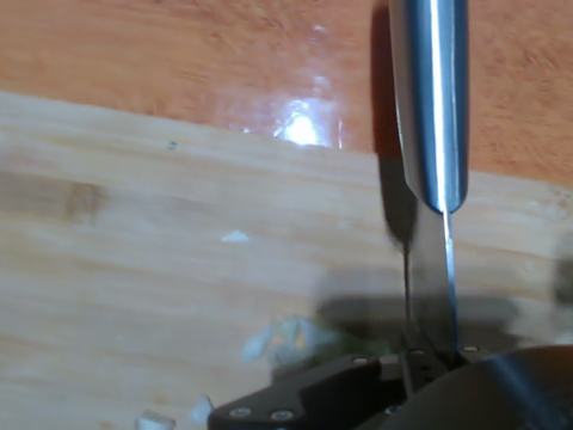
depth to point (252, 20): 275 mm
depth reading for point (356, 172): 254 mm
closest to lens, point (431, 192) or point (209, 134): point (431, 192)
depth of point (171, 387): 256 mm
spatial distance point (356, 172) to point (209, 134): 71 mm
